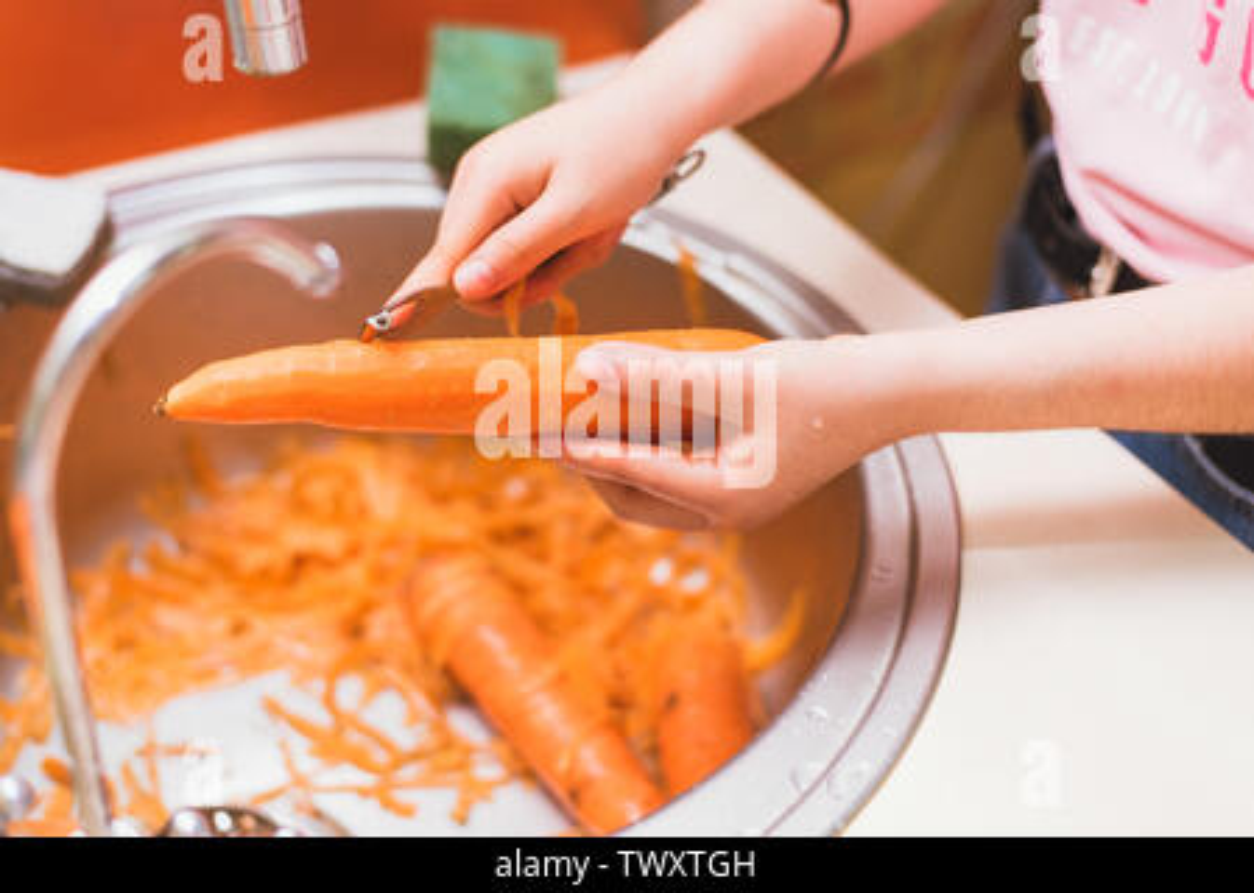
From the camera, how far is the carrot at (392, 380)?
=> 66.9 cm.
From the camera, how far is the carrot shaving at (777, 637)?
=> 79.9 cm.
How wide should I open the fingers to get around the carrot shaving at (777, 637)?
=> 1.1 cm.
